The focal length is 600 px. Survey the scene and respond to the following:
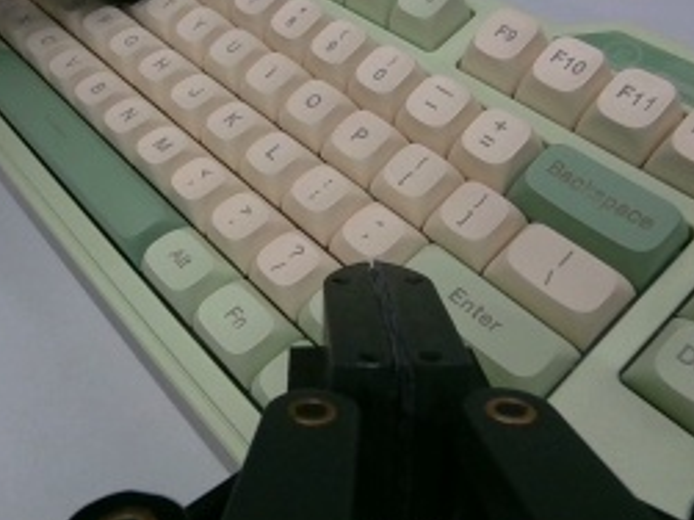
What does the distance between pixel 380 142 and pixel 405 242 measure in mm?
30

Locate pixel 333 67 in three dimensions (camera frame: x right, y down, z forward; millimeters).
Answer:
(-4, -55, 172)

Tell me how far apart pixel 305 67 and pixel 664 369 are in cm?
12.4

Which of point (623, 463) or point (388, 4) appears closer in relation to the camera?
point (623, 463)

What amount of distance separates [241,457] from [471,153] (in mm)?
88

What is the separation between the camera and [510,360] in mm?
122

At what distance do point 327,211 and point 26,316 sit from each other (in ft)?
0.338

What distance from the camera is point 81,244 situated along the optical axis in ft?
0.542

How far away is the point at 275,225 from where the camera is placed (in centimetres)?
15.0

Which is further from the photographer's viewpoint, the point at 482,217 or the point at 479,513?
the point at 482,217

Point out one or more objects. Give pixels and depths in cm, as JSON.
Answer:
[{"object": "keyboard", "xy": [595, 206], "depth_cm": 13.3}]

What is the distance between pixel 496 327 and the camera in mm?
126

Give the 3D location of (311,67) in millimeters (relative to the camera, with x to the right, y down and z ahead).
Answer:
(-11, -57, 178)

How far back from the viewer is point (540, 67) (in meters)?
0.154

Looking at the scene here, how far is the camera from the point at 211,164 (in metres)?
0.163

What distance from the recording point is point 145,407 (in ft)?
0.519

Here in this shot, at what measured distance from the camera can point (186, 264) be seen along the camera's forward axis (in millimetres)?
147

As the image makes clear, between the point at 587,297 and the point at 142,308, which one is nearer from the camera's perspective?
the point at 587,297
